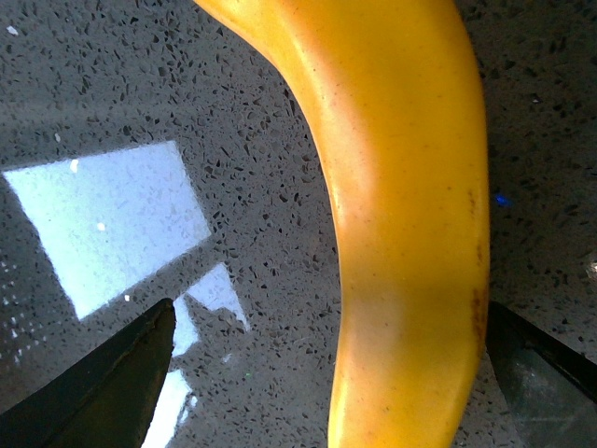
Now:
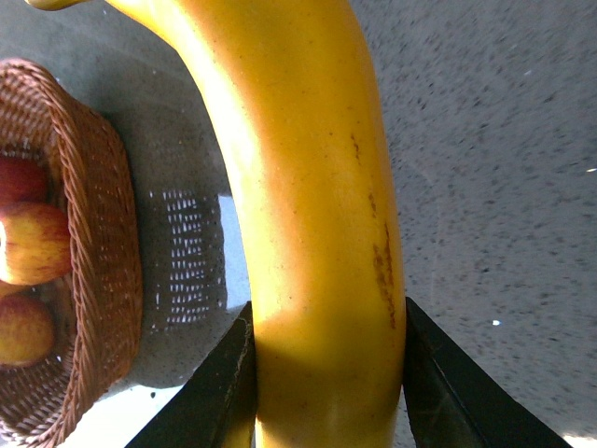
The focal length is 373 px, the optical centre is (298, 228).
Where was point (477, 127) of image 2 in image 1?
out of view
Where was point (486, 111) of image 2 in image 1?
out of view
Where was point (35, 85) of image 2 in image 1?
out of view
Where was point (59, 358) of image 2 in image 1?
out of view
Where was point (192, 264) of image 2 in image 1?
out of view
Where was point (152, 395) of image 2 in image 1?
out of view
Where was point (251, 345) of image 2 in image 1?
on the gripper
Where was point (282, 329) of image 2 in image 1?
moved
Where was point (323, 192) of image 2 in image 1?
moved
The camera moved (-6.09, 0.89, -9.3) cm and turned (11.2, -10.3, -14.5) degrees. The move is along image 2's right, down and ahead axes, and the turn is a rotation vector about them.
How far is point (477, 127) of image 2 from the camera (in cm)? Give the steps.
Match in image 1: out of view, so can't triangulate
Depth by eye ≈ 20.1 cm
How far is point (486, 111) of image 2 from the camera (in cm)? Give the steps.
Match in image 1: out of view, so can't triangulate
Depth by eye ≈ 19.9 cm
